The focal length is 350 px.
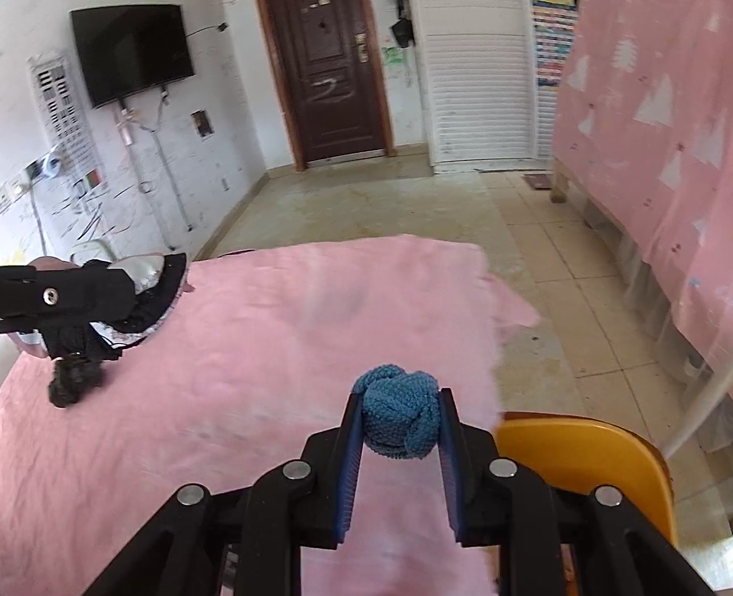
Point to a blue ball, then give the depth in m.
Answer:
(397, 419), 0.106 m

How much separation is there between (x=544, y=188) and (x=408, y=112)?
1.347 metres

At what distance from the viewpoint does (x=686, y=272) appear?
28.79 inches

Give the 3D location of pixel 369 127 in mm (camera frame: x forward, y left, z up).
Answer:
(2782, -3, 1473)

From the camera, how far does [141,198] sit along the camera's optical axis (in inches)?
57.68

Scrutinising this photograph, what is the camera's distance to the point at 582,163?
137.2cm

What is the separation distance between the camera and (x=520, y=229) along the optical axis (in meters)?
1.671

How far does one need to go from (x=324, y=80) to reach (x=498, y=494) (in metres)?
3.149

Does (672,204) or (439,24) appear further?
(439,24)

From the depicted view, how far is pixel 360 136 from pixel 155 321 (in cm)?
306.1

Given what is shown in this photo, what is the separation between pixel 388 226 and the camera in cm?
191.3

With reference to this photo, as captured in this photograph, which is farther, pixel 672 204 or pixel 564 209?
pixel 564 209

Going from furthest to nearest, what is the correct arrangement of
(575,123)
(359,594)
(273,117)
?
(273,117) > (575,123) > (359,594)

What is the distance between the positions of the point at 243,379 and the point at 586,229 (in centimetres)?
188.8

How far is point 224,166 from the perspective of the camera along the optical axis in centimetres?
231.1

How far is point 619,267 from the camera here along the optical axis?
116.4 cm

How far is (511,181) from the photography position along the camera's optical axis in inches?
84.43

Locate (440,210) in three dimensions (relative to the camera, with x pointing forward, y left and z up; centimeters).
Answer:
(195.6, -42.1, 51.0)
